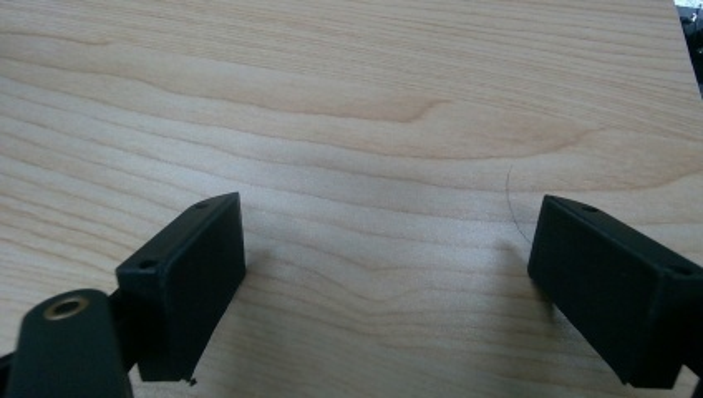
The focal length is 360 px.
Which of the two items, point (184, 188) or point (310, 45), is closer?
point (184, 188)

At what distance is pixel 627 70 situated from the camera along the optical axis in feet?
0.444

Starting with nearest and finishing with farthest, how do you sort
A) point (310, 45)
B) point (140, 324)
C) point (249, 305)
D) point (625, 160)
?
point (140, 324) → point (249, 305) → point (625, 160) → point (310, 45)

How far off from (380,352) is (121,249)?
7.9cm

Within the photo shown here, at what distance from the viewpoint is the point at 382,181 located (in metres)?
0.114

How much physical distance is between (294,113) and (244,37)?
46 mm

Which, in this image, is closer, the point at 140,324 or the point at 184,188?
the point at 140,324

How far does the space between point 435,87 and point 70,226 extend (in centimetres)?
12.8

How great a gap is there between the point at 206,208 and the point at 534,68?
12.7cm

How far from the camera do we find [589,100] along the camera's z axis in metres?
0.129

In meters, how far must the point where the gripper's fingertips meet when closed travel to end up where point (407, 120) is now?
0.038

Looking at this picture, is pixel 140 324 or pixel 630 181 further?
pixel 630 181

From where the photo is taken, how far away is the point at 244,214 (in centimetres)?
10.9

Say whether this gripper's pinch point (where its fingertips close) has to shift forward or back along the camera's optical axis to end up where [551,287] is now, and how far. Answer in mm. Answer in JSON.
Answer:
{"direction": "back", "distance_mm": 26}

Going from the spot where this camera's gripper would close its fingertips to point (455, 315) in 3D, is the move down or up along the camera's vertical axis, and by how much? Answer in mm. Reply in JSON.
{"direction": "down", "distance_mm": 24}

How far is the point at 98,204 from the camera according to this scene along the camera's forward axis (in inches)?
4.36

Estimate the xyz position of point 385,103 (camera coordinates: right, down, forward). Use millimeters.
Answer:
(12, -34, 129)

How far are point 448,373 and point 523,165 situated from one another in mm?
69

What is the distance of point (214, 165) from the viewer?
4.61 inches

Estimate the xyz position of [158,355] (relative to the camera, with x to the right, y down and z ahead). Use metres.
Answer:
(-0.033, 0.027, 0.062)

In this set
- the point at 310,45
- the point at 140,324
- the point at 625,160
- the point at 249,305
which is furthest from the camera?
the point at 310,45

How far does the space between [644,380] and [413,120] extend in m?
0.091

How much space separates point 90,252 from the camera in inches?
4.07

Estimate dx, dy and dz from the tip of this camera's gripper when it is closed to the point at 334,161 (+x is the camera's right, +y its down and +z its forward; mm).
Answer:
(-14, -19, 5)

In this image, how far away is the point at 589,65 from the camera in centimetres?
13.7

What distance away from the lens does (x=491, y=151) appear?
0.390ft

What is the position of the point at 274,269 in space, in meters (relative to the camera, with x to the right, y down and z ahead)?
(-0.021, 0.020, 0.101)
